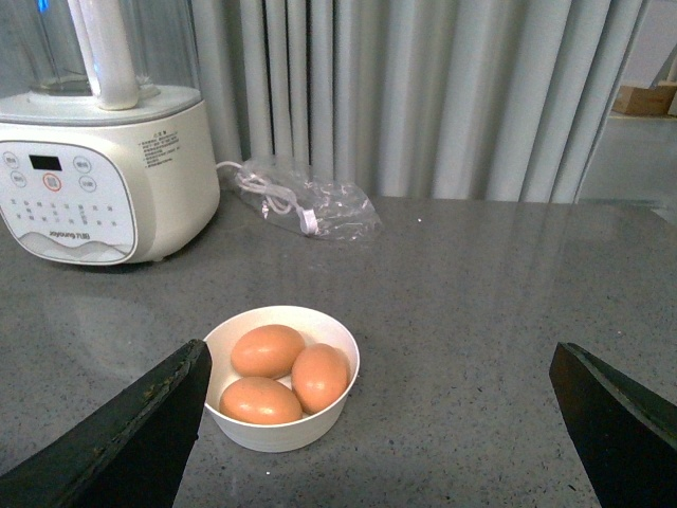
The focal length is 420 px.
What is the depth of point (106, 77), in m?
0.39
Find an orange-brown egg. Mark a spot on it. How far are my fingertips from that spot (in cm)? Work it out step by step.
Where the fingertips would meet: pixel (372, 353), depth ≈ 10.0 cm
Orange-brown egg: pixel (267, 351), depth ≈ 32.0 cm
Forward = object depth - fingertip depth = 32.0 - 10.0 = 22.0 cm
Right of the fingertips ≈ -6.3 cm
Down from the fingertips ≈ 4.8 cm
Distance = sqrt(forward^2 + right^2 + down^2) = sqrt(22.0^2 + (-6.3)^2 + 4.8^2) = 23.4 cm
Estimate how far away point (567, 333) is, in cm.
40.2
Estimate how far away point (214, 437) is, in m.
0.30
